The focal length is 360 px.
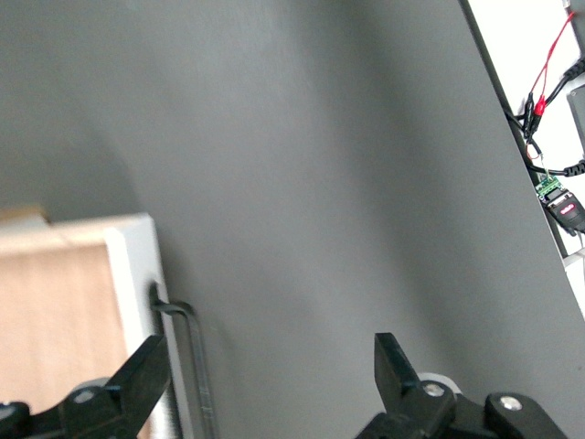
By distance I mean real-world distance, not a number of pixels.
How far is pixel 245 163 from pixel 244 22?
16.3 cm

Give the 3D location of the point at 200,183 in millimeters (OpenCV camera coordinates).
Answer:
(-117, -50, 438)

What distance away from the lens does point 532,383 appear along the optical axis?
1.695 feet

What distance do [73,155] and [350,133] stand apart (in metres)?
0.337

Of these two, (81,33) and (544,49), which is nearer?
(81,33)

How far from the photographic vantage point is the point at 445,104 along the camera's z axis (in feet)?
1.455

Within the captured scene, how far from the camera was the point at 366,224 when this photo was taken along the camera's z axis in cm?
46.2

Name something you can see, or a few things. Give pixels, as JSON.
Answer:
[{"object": "handle", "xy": [196, 366]}]

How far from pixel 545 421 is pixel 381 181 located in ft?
1.249

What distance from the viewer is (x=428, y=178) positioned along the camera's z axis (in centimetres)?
45.8

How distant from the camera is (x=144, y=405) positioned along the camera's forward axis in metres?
0.128

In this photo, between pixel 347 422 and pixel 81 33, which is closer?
pixel 81 33

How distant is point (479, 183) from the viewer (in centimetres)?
46.3

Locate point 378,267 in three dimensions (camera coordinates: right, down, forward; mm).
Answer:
(111, 59, 473)

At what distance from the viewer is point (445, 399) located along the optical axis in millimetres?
101

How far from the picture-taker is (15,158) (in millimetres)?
418

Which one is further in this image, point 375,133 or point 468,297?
point 468,297

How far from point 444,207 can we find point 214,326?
343mm
